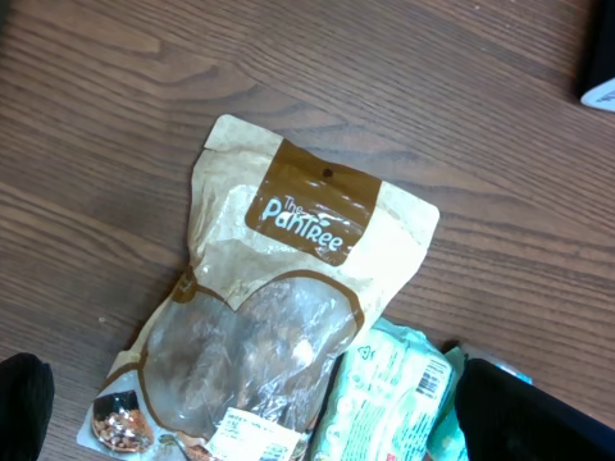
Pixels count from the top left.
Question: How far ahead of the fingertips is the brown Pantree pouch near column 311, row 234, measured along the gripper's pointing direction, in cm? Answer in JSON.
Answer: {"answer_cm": 15.5}

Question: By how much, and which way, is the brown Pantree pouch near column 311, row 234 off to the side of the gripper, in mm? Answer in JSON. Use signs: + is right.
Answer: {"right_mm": 39}

